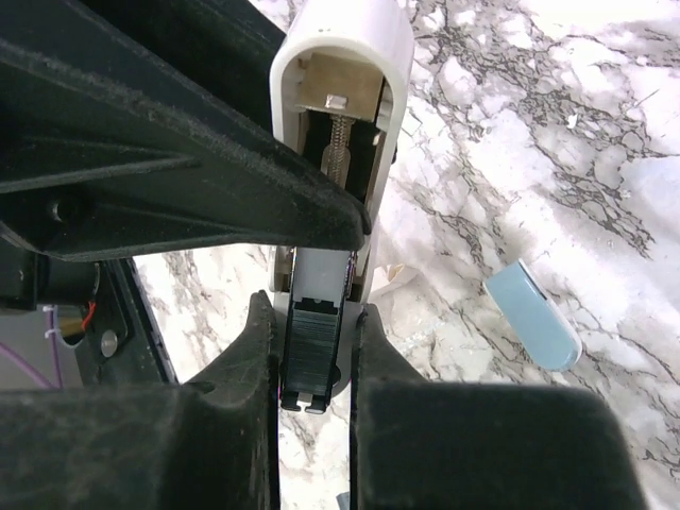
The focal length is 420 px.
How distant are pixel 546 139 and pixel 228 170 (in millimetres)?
245

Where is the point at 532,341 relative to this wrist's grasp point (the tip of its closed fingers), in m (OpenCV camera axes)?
(0.106, 0.025, 0.069)

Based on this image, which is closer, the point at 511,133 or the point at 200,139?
the point at 200,139

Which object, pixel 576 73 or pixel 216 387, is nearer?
pixel 216 387

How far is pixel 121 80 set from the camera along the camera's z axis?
65 mm

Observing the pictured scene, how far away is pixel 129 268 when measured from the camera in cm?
47.6

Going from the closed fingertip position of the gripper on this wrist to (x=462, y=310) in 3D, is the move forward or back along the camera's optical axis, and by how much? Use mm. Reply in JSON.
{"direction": "forward", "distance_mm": 129}

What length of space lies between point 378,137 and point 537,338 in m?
0.18

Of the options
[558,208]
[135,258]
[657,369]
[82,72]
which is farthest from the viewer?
[135,258]

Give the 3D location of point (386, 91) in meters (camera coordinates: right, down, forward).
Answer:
(0.008, -0.031, 0.077)

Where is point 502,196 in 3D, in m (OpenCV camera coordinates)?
(0.104, -0.041, 0.273)

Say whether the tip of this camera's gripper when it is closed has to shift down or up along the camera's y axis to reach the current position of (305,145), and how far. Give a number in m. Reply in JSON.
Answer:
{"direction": "up", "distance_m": 0.044}

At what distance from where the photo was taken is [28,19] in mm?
60

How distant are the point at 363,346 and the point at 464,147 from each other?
228mm

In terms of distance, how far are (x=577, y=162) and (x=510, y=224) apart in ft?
0.17

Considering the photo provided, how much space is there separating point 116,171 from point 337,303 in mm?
61

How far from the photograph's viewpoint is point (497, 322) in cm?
26.6

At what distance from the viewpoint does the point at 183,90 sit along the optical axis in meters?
0.07

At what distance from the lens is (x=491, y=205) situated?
0.905 feet

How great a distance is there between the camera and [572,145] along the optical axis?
25.4 cm

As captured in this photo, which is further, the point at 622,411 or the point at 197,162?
the point at 622,411

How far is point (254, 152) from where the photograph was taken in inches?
2.89

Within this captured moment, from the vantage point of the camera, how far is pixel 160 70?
6.8 cm

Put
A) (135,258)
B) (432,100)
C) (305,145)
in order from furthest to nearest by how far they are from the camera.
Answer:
(135,258) → (432,100) → (305,145)

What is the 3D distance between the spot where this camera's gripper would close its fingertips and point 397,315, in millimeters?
160

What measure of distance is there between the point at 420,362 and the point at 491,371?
0.05m

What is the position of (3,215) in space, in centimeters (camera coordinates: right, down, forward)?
(-7.3, -0.9, 8.9)
